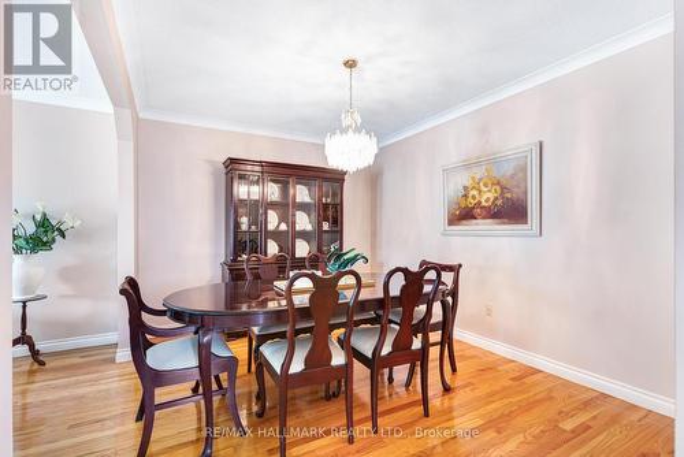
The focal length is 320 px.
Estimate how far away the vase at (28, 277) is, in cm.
256.8
